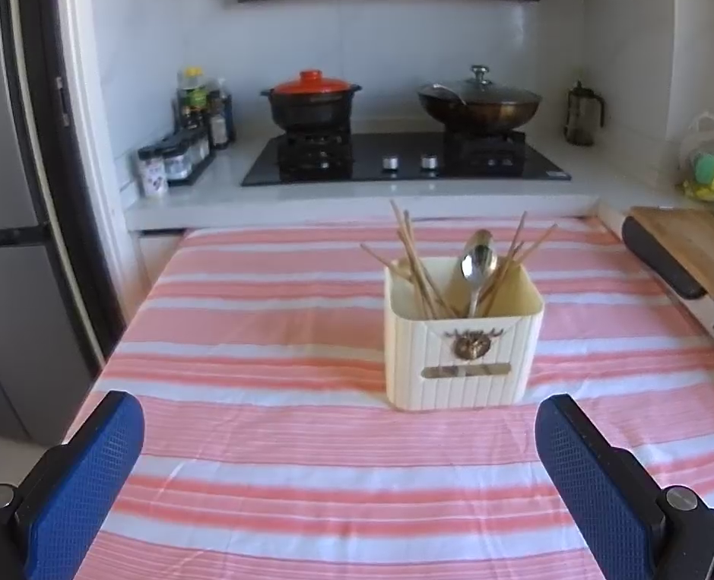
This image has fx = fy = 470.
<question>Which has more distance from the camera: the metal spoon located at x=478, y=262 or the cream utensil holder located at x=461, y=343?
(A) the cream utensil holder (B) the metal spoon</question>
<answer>(B)</answer>
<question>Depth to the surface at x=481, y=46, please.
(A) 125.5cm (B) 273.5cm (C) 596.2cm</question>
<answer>(A)</answer>
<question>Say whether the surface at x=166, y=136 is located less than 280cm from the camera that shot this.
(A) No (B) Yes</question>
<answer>(B)</answer>
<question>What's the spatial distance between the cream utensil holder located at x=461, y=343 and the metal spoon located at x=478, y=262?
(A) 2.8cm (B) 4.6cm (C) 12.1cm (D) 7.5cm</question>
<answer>(C)</answer>
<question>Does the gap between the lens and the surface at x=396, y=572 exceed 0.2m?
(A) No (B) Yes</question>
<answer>(B)</answer>
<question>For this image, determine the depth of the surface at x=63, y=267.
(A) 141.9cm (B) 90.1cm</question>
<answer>(B)</answer>
